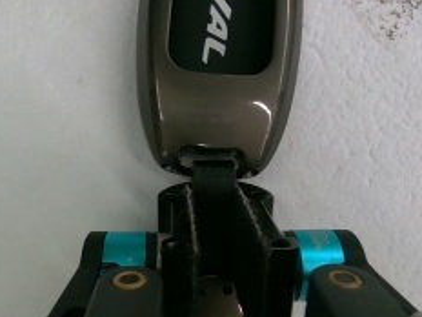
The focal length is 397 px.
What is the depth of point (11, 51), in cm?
11.2
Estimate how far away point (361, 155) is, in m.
0.112
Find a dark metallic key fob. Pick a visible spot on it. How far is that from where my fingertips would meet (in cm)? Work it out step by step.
Where the fingertips would meet: at (202, 225), depth ~ 11.2 cm
Dark metallic key fob: at (220, 66), depth ~ 8.7 cm
Ahead = object depth - fingertip depth = 8.7 - 11.2 = -2.5 cm
Right of the fingertips ~ 0.2 cm
Down from the fingertips ~ -3.6 cm
Total distance = sqrt(ahead**2 + right**2 + down**2) = sqrt((-2.5)**2 + 0.2**2 + (-3.6)**2) = 4.4 cm
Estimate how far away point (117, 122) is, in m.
0.112
